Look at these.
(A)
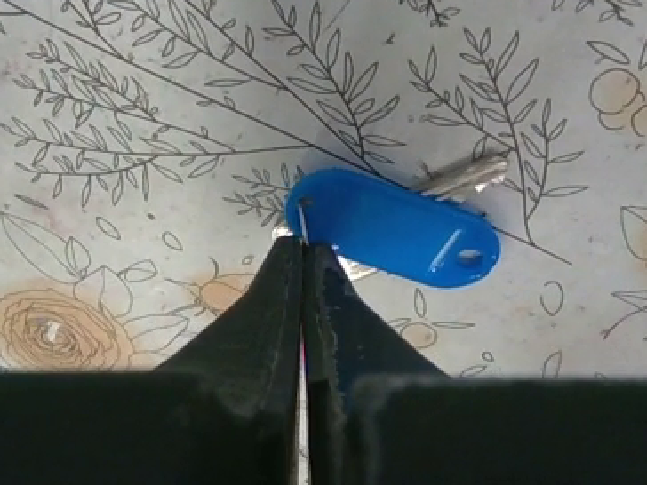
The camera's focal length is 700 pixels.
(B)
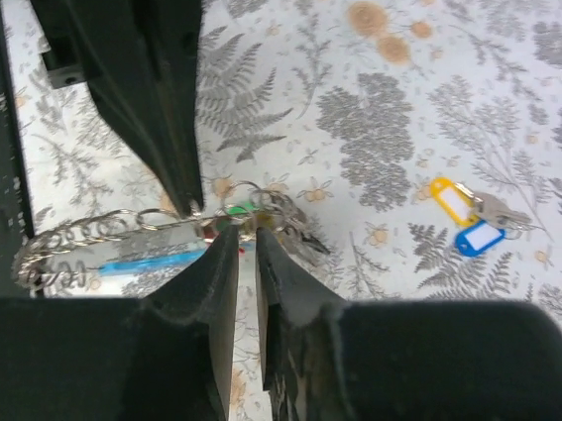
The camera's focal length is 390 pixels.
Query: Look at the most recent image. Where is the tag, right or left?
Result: right
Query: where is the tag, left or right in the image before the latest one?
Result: right
